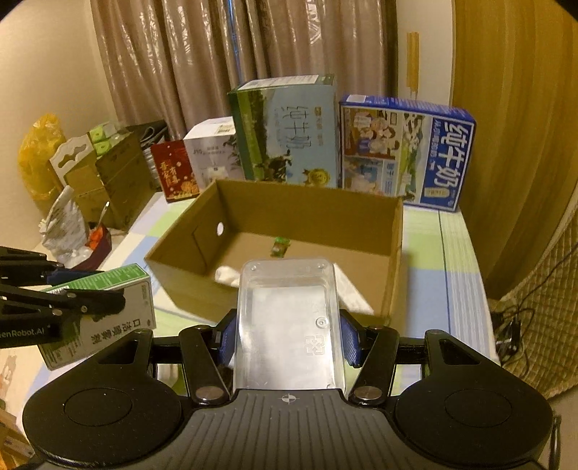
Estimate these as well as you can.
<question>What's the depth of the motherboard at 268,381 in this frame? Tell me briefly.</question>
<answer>This photo doesn't show any motherboard.</answer>
<question>Which lies at the greater depth: the green carton at 136,307 or the spot at 131,259? Tell me briefly.</question>
<answer>That's the spot at 131,259.</answer>
